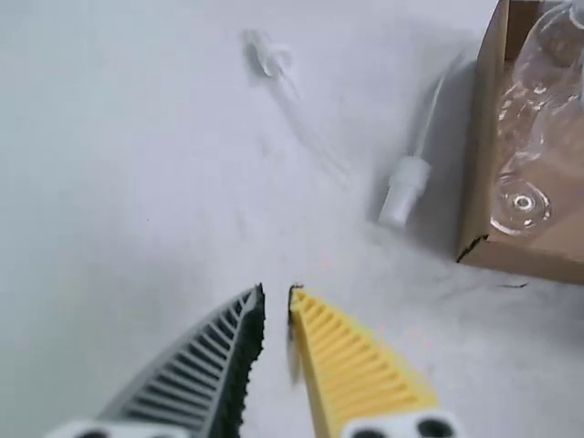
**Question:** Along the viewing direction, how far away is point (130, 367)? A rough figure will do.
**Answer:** about 24 centimeters

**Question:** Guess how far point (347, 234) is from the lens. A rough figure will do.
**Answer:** about 25 centimeters

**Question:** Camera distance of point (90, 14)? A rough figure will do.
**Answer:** about 35 centimeters

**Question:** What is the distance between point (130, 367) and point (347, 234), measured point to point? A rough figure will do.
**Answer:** about 15 centimeters

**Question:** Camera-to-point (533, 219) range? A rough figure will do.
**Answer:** about 23 centimeters

